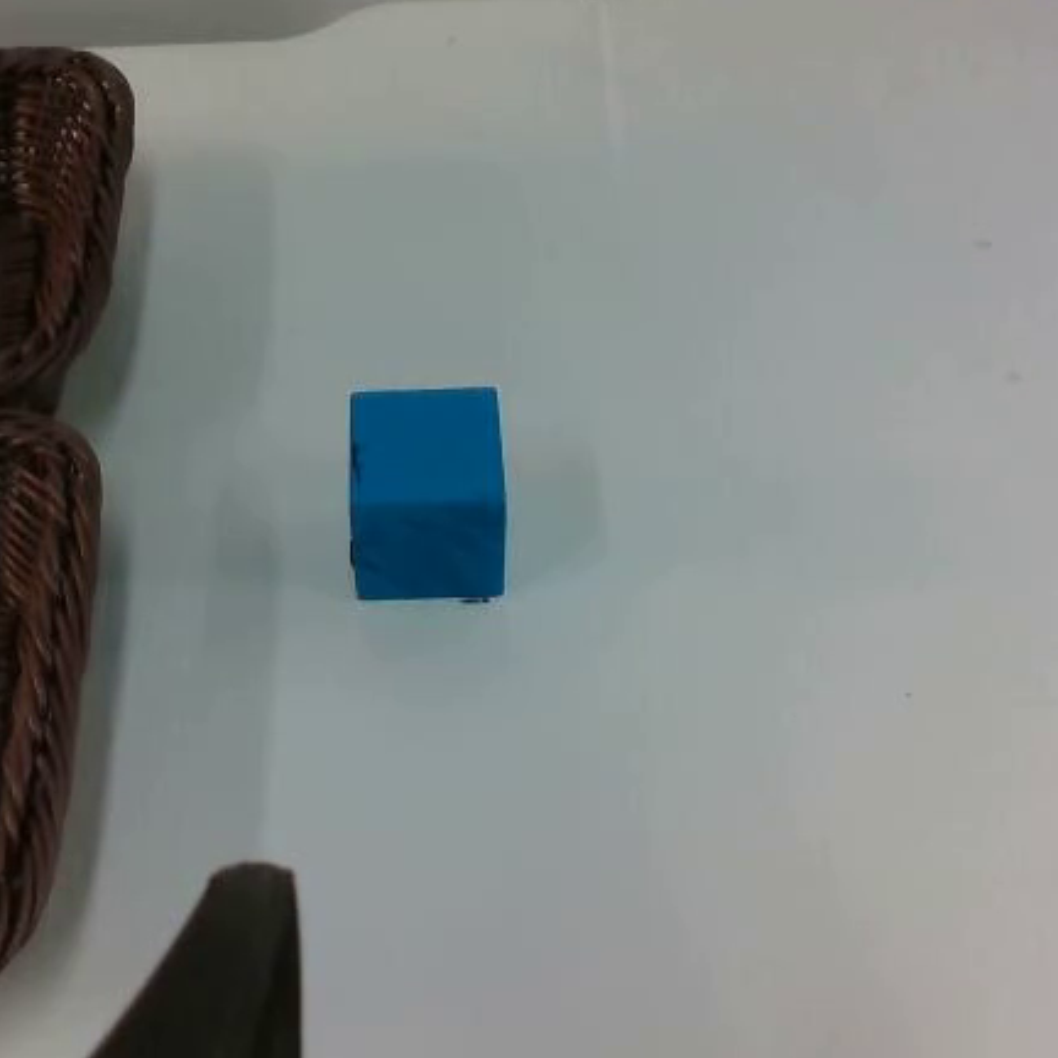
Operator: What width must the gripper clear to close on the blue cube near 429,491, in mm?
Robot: 48 mm
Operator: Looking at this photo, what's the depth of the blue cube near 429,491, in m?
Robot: 0.453 m
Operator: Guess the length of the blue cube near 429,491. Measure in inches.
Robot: 2.6 in
